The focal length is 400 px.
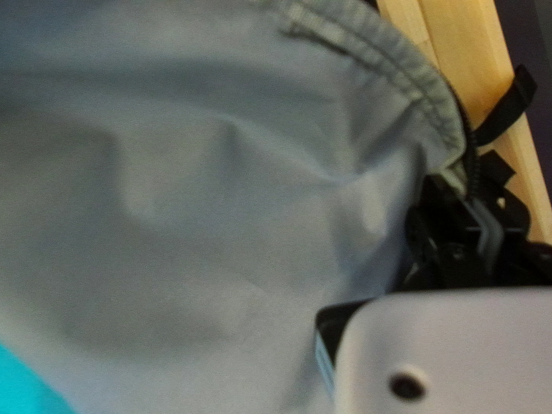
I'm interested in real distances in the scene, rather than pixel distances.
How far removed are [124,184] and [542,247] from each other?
164mm

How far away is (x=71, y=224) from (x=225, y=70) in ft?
0.320

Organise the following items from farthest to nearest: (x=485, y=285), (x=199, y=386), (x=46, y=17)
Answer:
(x=199, y=386), (x=46, y=17), (x=485, y=285)

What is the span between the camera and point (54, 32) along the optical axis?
15.8 centimetres

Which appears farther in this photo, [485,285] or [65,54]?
[65,54]

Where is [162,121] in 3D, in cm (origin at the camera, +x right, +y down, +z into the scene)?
(-5.0, -3.8, 17.9)

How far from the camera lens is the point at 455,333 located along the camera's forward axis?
7.9 centimetres

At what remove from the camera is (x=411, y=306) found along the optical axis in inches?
3.46

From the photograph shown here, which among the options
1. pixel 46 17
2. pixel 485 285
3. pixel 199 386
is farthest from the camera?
pixel 199 386

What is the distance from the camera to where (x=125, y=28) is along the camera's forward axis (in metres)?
0.160

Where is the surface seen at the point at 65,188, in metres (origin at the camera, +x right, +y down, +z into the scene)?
(-0.092, -0.008, 0.179)

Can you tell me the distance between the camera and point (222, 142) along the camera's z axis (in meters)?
0.180

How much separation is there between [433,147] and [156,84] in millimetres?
119

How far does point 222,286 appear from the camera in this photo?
18.8cm

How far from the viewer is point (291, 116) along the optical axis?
17.5 cm

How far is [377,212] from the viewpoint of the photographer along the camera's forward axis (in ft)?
0.557

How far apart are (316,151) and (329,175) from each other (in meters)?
0.012

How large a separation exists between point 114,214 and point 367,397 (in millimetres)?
150

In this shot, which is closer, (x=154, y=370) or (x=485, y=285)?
(x=485, y=285)

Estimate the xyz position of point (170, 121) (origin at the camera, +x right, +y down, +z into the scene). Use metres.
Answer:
(-0.047, -0.038, 0.179)

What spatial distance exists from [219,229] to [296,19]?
96 millimetres

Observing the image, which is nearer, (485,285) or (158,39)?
(485,285)

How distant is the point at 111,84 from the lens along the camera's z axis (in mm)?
171
